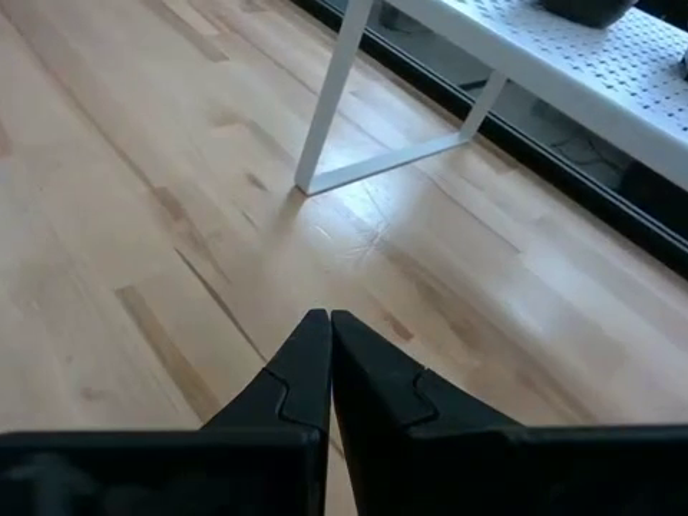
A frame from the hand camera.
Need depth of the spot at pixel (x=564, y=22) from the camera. 26.0 centimeters, roughly.
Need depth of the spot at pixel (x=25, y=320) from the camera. 20.7 centimeters, roughly.
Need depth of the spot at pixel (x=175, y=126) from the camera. 34.7 centimeters, roughly.
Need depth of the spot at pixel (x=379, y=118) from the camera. 45.8 centimeters, roughly.
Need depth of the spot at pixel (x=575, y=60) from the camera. 21.5 centimeters, roughly.
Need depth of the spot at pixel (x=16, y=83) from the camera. 32.2 centimeters, roughly.
